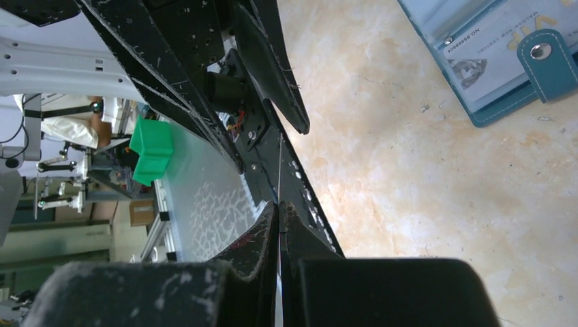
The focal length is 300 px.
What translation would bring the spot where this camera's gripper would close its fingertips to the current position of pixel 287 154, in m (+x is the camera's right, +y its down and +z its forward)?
(0.001, -0.036, 0.269)

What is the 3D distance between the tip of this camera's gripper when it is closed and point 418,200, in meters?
0.169

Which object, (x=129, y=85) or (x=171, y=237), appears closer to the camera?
(x=129, y=85)

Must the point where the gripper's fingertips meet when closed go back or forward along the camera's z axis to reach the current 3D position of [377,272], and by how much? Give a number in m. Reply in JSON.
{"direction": "back", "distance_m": 0.116}

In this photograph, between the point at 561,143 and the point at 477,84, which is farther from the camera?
the point at 477,84

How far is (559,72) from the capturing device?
6.88 inches

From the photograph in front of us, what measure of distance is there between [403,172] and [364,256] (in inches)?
3.93

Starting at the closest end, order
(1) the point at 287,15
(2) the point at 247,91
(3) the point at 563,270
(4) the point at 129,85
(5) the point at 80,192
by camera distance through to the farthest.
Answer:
1. (3) the point at 563,270
2. (4) the point at 129,85
3. (1) the point at 287,15
4. (2) the point at 247,91
5. (5) the point at 80,192

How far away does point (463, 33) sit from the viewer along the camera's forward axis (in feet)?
0.748

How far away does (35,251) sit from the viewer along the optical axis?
14.369ft

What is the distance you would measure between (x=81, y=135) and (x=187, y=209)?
84.2 centimetres

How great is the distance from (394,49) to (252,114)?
0.252 meters

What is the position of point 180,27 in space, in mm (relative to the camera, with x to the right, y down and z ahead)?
(-60, -76, 162)

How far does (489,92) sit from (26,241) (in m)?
5.967

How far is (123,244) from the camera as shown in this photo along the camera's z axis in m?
4.632

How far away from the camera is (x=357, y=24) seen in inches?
12.84

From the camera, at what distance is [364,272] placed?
3.3cm

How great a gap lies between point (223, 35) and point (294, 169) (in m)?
0.241

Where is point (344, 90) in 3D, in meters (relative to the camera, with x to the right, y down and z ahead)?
(0.064, -0.087, 0.340)

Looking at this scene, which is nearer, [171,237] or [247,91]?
[247,91]

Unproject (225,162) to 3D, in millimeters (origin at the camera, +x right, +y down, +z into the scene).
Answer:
(-119, -5, 554)

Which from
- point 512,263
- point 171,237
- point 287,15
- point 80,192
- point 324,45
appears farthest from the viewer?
point 80,192

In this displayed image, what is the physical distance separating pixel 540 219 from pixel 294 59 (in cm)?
32.8

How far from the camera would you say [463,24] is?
0.751 ft

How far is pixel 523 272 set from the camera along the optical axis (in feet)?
0.674

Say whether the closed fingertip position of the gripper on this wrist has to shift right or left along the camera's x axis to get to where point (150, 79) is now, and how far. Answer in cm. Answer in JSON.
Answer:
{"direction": "left", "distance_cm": 7.1}

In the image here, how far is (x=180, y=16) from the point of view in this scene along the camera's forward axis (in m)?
0.157
